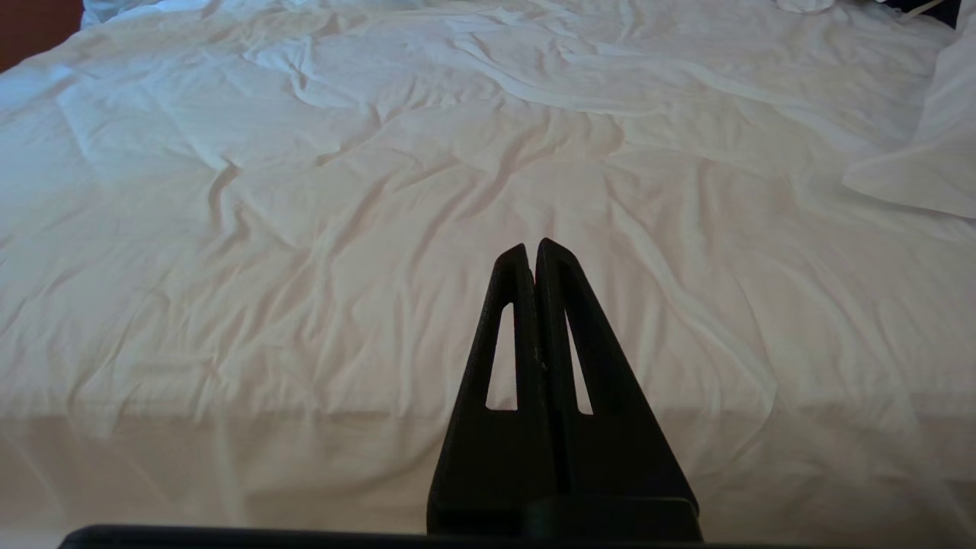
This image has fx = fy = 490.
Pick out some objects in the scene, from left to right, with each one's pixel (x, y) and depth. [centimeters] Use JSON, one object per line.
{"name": "white fabric", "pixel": [248, 249], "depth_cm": 44.7}
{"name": "white fabric", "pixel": [936, 171], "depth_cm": 43.3}

